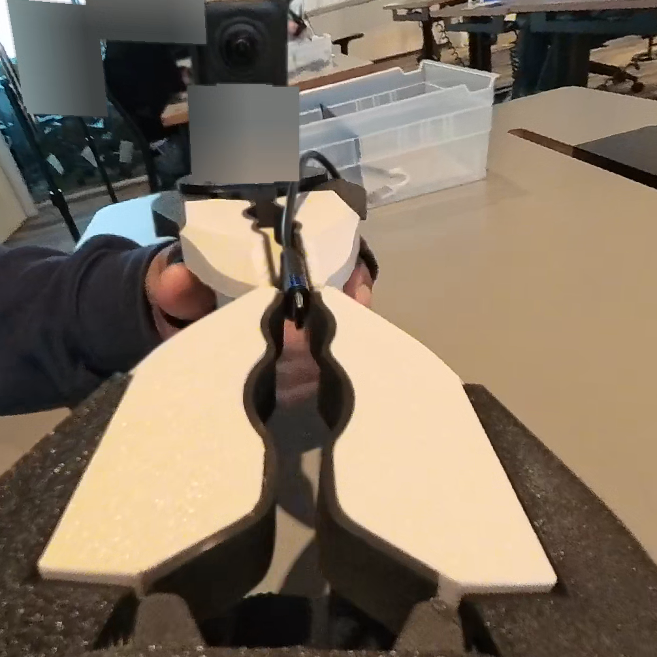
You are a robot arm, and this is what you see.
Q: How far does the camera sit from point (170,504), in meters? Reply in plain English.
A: It's about 0.071 m away.
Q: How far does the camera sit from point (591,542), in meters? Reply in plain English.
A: It's about 0.072 m away.
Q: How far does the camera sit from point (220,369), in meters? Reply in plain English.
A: It's about 0.096 m away.
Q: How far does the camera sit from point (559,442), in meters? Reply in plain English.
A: It's about 0.258 m away.
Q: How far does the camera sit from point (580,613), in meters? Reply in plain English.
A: It's about 0.064 m away.
